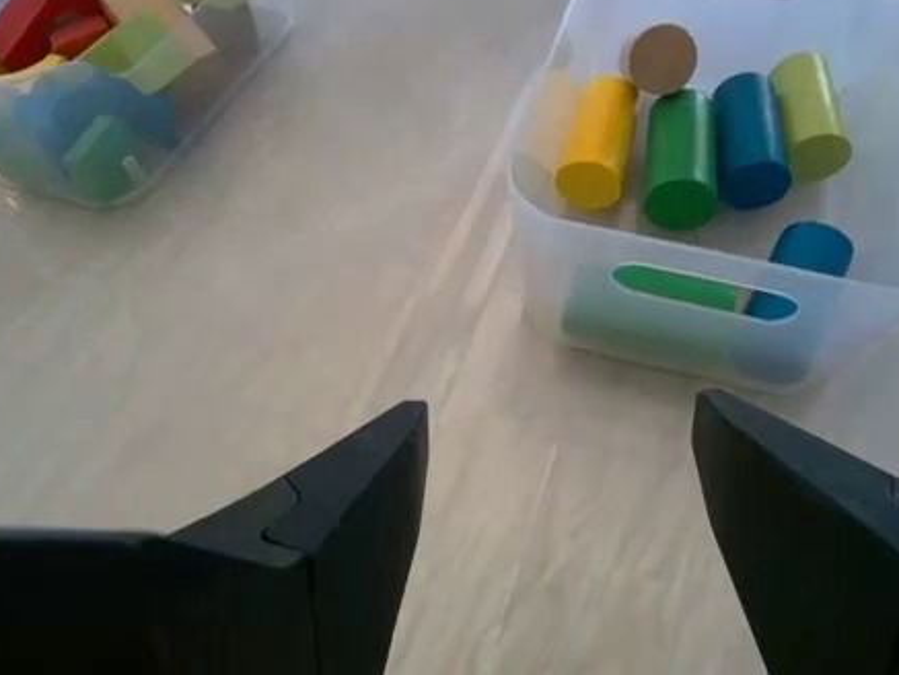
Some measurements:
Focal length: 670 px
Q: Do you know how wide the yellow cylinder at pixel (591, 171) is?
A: 0.027 m.
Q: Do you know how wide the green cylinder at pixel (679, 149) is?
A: 0.028 m.
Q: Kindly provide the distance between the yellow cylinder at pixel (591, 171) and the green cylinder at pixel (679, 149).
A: 0.038 m.
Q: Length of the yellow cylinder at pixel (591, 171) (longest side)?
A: 0.065 m.
